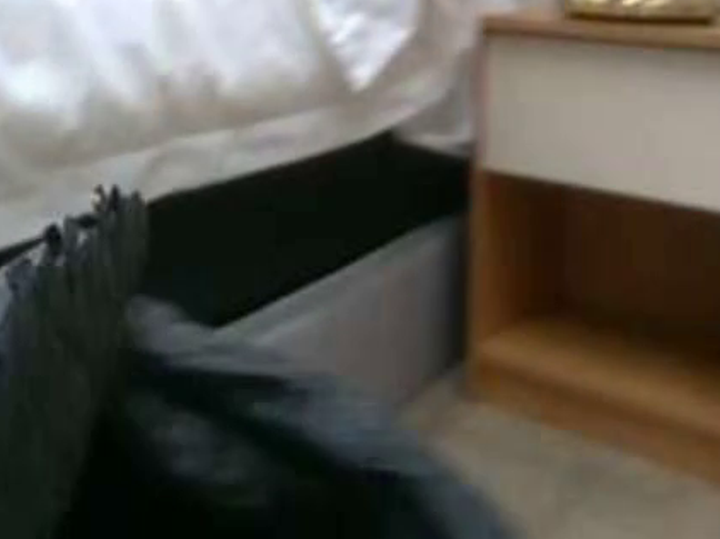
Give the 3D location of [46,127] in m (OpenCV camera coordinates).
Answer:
(-0.250, -0.087, 0.683)

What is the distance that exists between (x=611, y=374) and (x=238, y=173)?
1.937ft

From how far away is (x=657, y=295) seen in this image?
1321 millimetres

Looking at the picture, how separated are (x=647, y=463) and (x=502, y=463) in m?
0.20

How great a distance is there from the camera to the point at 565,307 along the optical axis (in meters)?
1.36

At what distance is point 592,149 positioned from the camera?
3.508ft

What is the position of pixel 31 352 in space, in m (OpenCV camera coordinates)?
(-0.035, 0.007, 0.092)

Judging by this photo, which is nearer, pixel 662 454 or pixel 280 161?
pixel 280 161

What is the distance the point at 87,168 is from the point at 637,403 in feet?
2.43

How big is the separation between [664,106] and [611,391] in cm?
30.4

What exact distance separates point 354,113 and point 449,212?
0.36 m

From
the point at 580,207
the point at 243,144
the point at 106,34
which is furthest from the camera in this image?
the point at 580,207

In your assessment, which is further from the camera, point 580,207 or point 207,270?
point 580,207

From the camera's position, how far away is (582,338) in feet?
4.16

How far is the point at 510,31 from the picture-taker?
3.658 ft

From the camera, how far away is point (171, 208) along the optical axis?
853 mm

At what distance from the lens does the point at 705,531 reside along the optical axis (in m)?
0.97

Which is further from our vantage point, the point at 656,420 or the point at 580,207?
the point at 580,207

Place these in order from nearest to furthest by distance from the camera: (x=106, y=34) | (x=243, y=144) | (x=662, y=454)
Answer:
(x=106, y=34), (x=243, y=144), (x=662, y=454)

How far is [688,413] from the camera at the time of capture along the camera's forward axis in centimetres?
106.7

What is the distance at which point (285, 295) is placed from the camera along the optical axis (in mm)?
1018

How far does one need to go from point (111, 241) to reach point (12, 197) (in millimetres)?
609

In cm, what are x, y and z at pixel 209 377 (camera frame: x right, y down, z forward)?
(-4.3, 2.3, 24.4)
